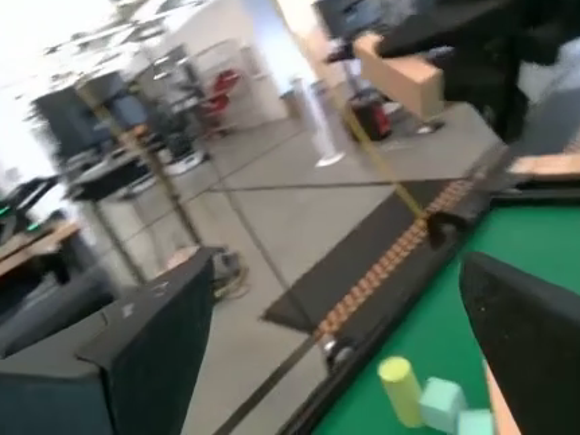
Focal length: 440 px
In my own camera frame, to point at the small blue block located at x=440, y=402 I have to go down.
The lateral and vertical move bringing the gripper in line with the yellow cylinder located at x=399, y=380 is 76 mm to the right and 225 mm down.
The z-distance from the camera to the yellow cylinder located at x=399, y=380 is 379 mm.
Relative to the jaws, the side-to-side position of the small blue block located at x=440, y=402 is 112 mm to the right.
The forward offset of the small blue block located at x=440, y=402 from the gripper's fingertips along the approach axis is 197 mm.
